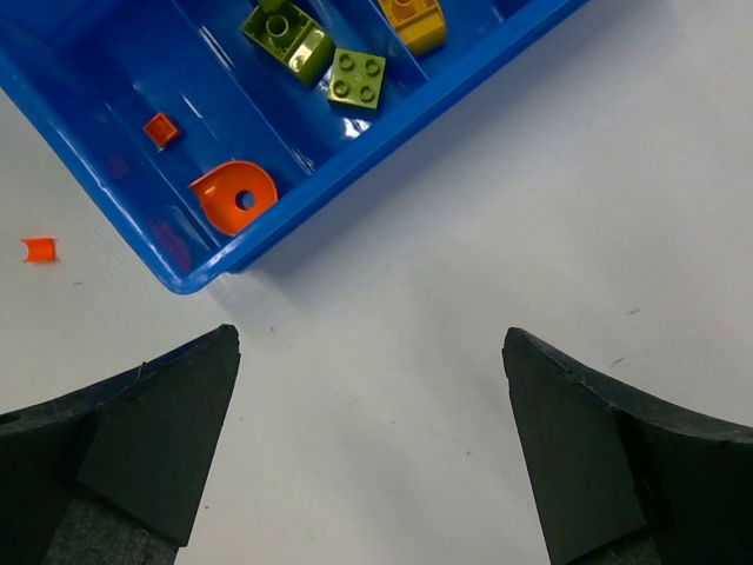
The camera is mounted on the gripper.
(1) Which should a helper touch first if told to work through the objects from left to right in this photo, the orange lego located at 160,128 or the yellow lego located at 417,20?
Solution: the orange lego
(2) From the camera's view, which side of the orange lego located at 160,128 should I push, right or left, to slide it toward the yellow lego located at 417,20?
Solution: left
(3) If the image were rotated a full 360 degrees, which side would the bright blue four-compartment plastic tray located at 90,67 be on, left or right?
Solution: left
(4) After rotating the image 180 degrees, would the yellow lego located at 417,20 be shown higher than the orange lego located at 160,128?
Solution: no
